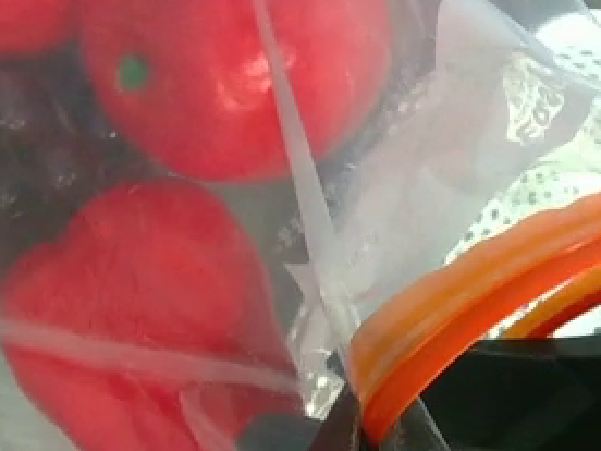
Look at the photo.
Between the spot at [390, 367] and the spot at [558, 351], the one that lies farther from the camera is the spot at [558, 351].
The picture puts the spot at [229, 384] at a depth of 8.7 inches.
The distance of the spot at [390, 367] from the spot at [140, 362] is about 4.5 inches.
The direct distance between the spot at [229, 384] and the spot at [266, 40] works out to 3.5 inches.
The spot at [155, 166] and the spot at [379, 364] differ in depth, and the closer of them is the spot at [379, 364].
